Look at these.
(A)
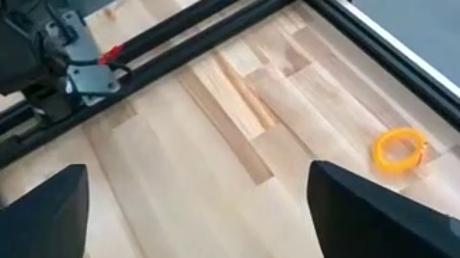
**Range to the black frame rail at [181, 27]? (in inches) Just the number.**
24.6

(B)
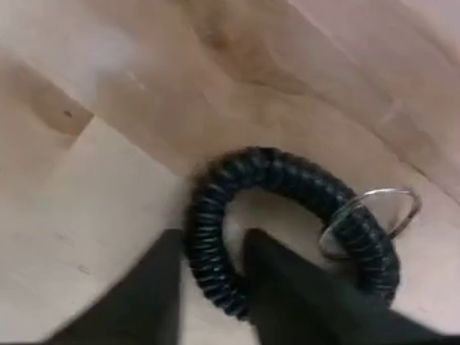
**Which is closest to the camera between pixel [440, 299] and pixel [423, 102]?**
pixel [423, 102]

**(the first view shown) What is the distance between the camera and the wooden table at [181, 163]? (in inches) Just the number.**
20.8

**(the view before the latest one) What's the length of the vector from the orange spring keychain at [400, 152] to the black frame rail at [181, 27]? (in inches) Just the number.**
12.4

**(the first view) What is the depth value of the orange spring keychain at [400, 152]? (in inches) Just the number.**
19.8

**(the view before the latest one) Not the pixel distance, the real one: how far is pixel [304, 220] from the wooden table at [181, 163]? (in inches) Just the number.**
5.9

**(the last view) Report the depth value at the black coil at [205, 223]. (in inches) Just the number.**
3.6

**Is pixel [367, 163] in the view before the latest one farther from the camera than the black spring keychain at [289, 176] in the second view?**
yes

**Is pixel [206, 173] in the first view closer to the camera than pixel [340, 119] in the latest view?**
no

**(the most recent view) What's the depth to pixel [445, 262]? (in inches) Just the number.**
4.2

